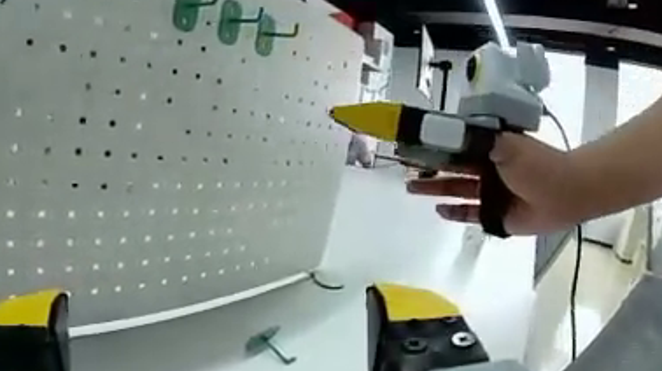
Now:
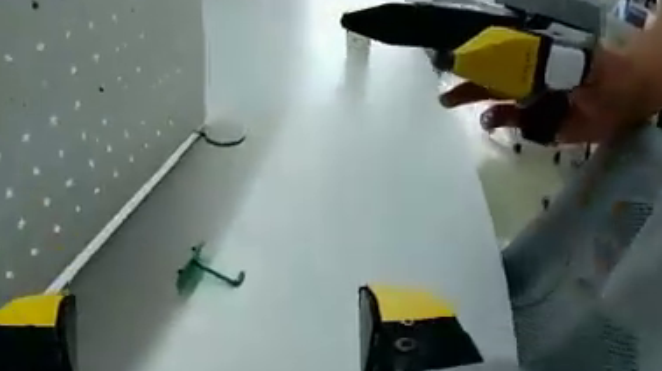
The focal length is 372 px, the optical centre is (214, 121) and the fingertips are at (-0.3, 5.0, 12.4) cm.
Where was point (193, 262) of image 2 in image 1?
[264, 338]
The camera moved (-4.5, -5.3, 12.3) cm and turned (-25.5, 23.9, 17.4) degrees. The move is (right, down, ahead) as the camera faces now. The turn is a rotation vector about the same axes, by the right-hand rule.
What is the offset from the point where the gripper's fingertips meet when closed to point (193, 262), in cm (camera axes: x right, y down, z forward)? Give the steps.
In image 1: (264, 338)
Lens distortion: too large to triangulate
Estimated depth ≈ 27.0 cm
Right of the camera ≈ -1.6 cm
Down from the camera ≈ 10.9 cm
Offset = (right, down, depth) - fingertips = (-1.6, 10.9, 27.0) - (-0.3, 5.0, 12.4) = (-1.3, 5.9, 14.6) cm
If I closed now, would that point be between the fingertips? no
